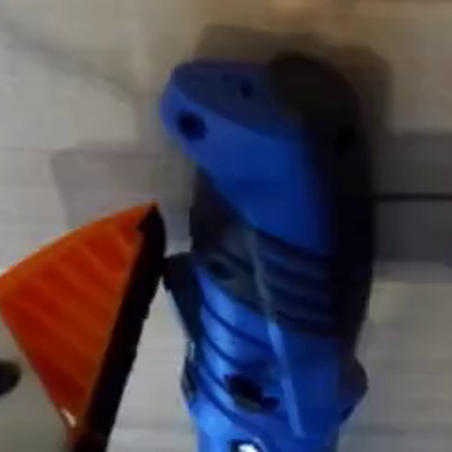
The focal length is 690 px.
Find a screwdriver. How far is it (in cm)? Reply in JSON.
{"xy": [256, 289], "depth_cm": 18.4}
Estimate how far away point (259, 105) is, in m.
0.167
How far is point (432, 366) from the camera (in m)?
0.246
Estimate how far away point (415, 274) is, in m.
0.218
